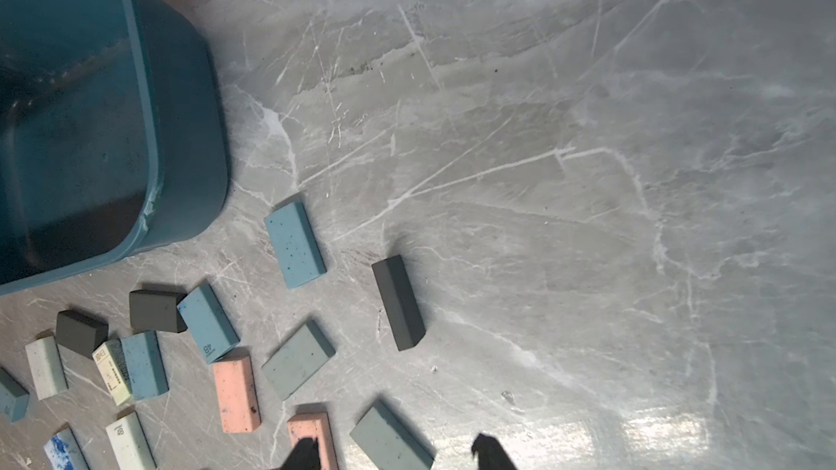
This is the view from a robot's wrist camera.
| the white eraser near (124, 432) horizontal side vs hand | left |
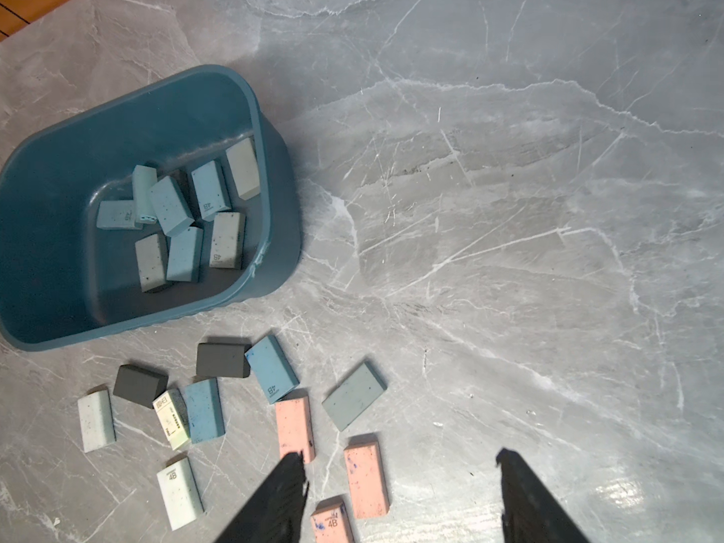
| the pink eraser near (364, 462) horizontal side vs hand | left |
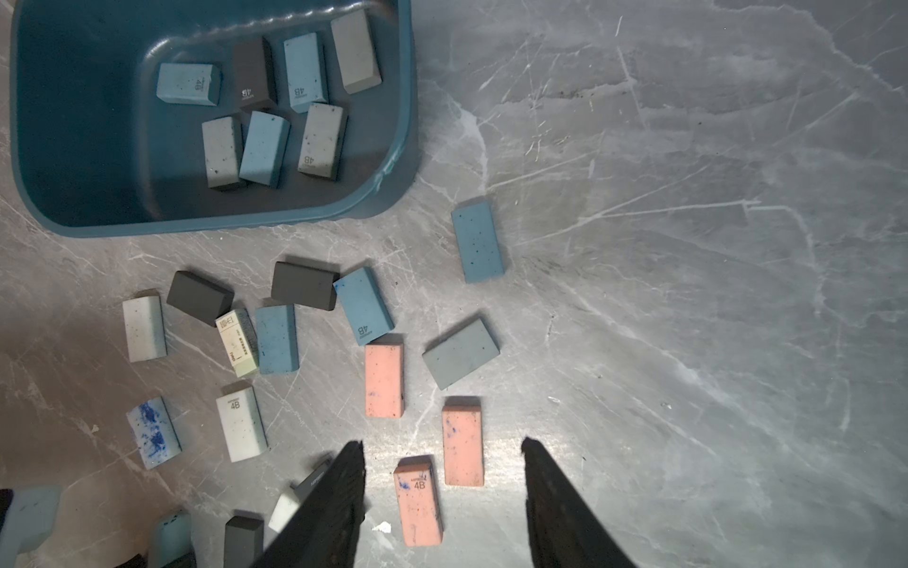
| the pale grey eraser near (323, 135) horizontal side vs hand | left |
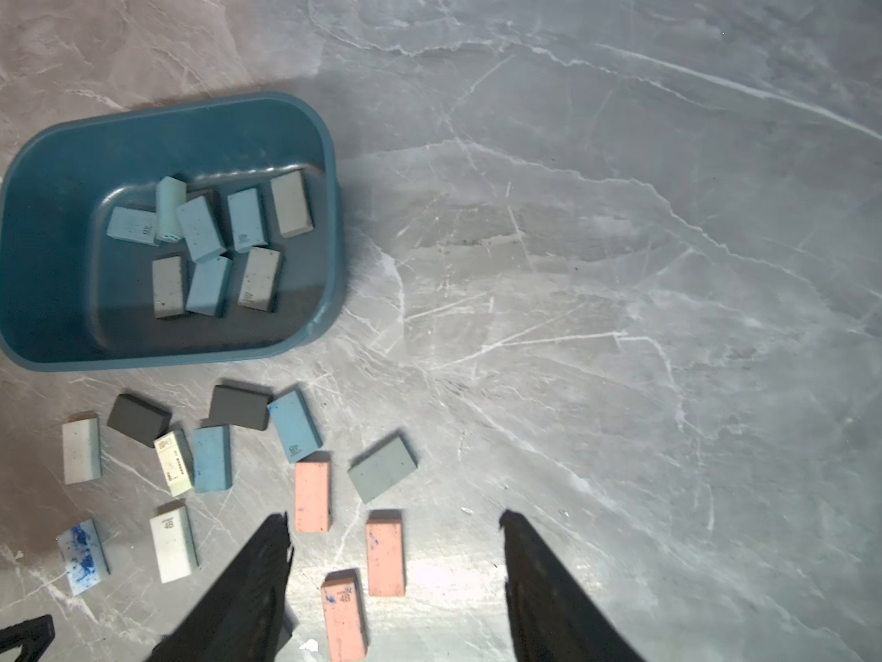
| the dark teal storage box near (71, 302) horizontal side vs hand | left |
